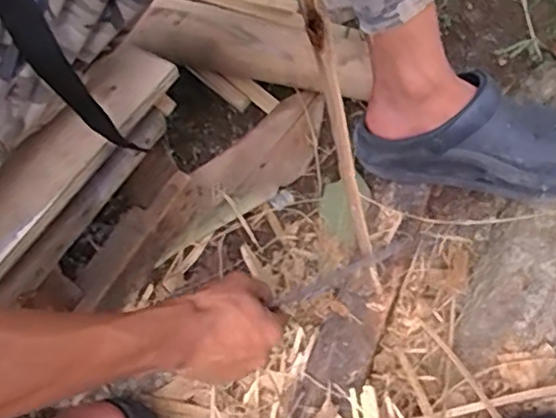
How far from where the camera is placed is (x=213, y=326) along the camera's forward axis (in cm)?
50.9

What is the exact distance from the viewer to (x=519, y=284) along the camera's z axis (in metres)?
0.62

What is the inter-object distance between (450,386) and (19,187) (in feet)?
1.40

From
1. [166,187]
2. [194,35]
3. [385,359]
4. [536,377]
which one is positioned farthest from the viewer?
[194,35]

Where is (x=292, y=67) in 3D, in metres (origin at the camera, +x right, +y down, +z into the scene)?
(0.019, -0.180, 0.789)

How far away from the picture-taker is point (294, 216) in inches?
30.02

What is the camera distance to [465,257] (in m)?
0.69

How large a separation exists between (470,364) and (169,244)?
0.38m

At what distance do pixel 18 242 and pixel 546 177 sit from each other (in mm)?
487

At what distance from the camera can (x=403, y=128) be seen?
0.65m

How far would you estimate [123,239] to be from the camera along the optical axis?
720mm

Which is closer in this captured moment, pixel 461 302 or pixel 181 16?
pixel 461 302

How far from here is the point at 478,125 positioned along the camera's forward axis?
1.985 ft

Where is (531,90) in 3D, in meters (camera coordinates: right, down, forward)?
(0.319, -0.149, 0.751)

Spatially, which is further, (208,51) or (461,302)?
(208,51)

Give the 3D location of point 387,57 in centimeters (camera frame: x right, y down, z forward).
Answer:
(10.8, -14.9, 59.7)

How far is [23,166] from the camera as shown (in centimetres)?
53.9

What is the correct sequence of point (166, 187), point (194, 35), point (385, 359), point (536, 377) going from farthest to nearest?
1. point (194, 35)
2. point (166, 187)
3. point (385, 359)
4. point (536, 377)

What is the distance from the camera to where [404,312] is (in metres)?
0.66

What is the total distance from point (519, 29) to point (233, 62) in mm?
406

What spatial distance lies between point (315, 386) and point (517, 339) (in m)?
0.20

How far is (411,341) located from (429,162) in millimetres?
189
